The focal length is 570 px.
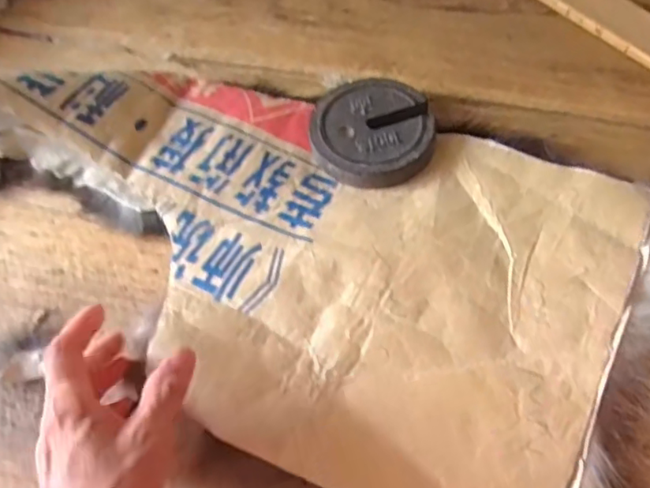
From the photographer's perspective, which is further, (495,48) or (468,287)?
(495,48)

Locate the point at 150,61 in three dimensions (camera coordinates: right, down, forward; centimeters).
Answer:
(-15.6, -16.4, 52.7)

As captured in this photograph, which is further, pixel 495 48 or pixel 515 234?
pixel 495 48

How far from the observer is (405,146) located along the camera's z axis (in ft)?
1.42

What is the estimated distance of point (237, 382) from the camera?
37.5 centimetres

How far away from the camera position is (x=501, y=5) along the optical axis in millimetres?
518

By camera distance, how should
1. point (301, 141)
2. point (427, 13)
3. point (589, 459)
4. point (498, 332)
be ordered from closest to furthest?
1. point (589, 459)
2. point (498, 332)
3. point (301, 141)
4. point (427, 13)

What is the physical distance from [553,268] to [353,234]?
140 millimetres

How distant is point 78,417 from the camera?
299 millimetres

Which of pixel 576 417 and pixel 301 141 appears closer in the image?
pixel 576 417

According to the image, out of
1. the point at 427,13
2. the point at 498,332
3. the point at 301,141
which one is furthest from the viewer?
the point at 427,13

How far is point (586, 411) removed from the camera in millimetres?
337

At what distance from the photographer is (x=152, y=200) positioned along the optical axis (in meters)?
0.44

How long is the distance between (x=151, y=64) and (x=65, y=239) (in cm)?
17.8

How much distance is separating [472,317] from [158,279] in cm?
22.7

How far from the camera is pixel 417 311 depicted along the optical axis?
0.38 m

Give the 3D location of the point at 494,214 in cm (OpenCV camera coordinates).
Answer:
(12.3, -2.1, 40.8)

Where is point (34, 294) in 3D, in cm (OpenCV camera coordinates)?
(-21.2, 3.7, 43.6)

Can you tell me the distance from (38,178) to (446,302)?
1.101ft

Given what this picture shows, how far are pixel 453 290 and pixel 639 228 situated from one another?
0.442ft

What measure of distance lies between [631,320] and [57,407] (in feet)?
1.11

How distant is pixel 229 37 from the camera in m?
0.53

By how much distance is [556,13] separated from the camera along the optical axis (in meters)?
0.50
